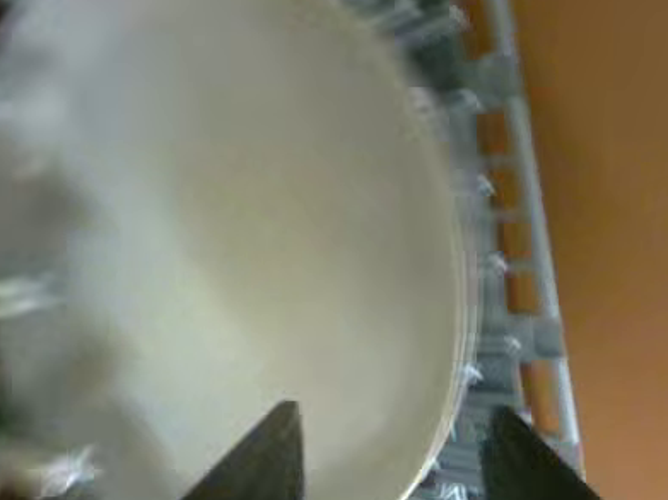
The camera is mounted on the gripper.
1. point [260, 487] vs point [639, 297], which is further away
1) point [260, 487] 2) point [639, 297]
2)
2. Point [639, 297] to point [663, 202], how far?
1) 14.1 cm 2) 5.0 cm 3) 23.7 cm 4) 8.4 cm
4)
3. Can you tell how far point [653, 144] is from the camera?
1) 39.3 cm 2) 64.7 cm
1)
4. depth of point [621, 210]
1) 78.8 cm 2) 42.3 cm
2)
